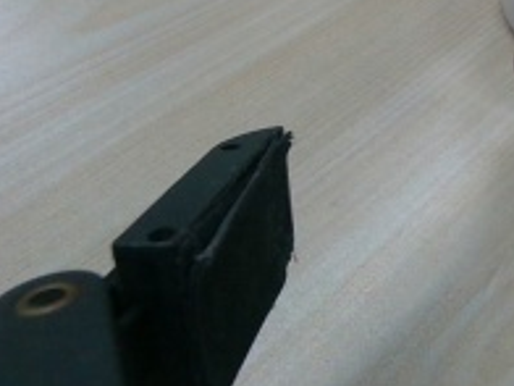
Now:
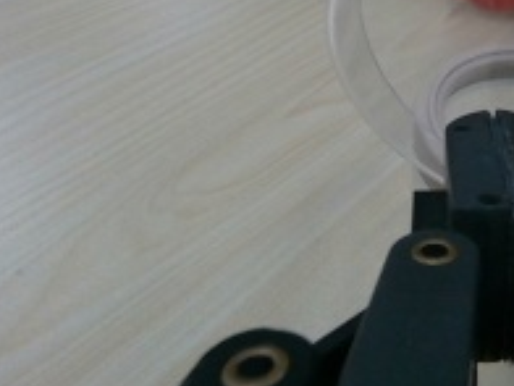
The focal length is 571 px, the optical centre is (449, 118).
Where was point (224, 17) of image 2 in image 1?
out of view
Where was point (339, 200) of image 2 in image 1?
out of view
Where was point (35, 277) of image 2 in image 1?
out of view
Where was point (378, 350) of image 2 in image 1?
on the gripper
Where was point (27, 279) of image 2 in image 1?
out of view
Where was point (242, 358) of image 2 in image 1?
on the gripper
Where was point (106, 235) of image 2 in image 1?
out of view
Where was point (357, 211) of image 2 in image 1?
out of view
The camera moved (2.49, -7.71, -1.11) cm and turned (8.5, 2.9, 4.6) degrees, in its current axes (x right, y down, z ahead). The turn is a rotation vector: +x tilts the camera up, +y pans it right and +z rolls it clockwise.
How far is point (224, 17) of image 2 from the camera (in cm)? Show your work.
Match in image 1: out of view, so can't triangulate
Estimated depth ~ 37.6 cm
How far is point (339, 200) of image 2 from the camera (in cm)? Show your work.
Match in image 1: out of view, so can't triangulate
Estimated depth ~ 27.1 cm
